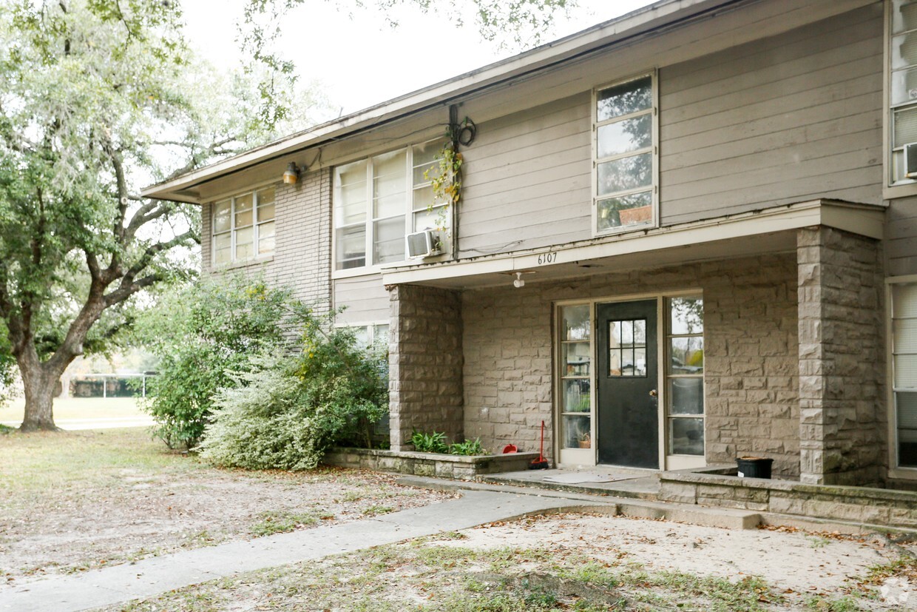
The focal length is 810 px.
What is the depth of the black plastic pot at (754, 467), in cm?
784.0
